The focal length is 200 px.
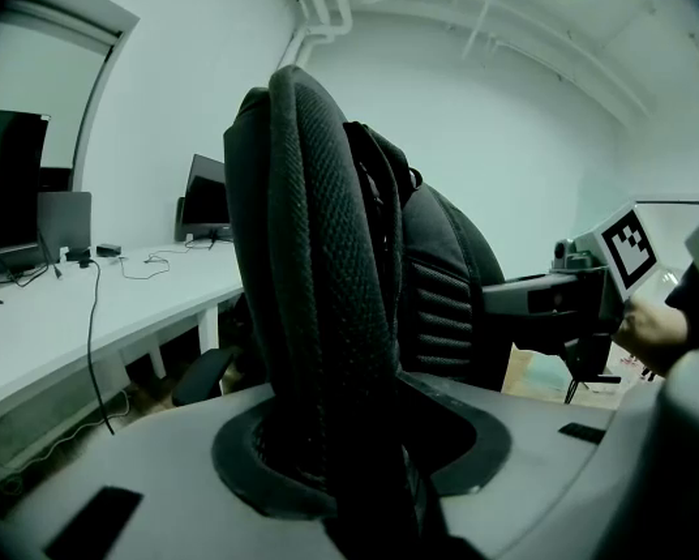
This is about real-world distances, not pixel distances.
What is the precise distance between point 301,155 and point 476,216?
79.84 inches

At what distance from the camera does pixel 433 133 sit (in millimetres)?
1487

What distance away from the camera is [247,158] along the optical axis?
6.7 centimetres

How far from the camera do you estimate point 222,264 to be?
863 mm

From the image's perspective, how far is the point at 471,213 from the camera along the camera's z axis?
1.60m

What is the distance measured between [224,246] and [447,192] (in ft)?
6.10

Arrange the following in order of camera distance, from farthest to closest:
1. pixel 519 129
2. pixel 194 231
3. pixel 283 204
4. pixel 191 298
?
pixel 519 129
pixel 194 231
pixel 191 298
pixel 283 204

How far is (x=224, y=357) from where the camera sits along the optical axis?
0.55 metres

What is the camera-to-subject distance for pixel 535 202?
144.6 centimetres

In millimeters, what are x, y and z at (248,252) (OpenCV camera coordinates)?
(-39, -11, 72)

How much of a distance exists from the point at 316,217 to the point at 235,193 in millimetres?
38

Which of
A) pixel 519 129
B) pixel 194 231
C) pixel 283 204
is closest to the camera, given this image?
pixel 283 204

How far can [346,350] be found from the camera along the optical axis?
2.67 inches

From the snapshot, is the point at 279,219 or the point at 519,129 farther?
the point at 519,129

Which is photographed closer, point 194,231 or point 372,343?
point 372,343

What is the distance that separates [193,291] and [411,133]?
199.8 cm

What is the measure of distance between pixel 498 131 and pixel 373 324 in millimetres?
2438

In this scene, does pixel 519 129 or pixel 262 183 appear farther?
pixel 519 129

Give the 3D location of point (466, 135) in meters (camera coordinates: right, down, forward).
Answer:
(1.086, -1.378, 1.435)

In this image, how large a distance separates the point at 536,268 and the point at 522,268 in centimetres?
19.2

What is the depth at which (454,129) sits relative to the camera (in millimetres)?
1443

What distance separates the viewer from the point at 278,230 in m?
0.06

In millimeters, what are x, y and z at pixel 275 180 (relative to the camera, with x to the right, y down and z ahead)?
(-26, -35, 63)
